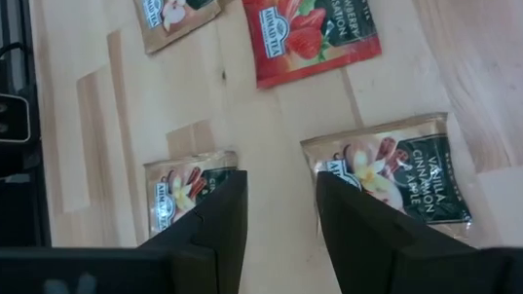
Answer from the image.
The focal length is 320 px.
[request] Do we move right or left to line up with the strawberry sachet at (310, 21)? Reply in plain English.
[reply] Relative to my fingers, the strawberry sachet at (310, 21) is on my right.
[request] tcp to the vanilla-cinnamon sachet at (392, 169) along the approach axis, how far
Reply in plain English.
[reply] The remaining forward travel before the fingers are even with the vanilla-cinnamon sachet at (392, 169) is 5.0 cm.
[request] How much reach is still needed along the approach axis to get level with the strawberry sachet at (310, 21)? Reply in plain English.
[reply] In the pointing direction, the distance still to close between the jaws and the strawberry sachet at (310, 21) is 10.5 cm.
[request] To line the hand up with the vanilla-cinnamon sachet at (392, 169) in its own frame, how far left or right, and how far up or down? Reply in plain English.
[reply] In gripper coordinates, pointing the fingers straight at the vanilla-cinnamon sachet at (392, 169) calls for a shift of 6.2 cm right and 2.2 cm down.
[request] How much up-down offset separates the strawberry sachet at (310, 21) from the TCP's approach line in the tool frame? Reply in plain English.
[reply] The tool-frame vertical offset from the gripper line to the strawberry sachet at (310, 21) comes out to 4.8 cm up.
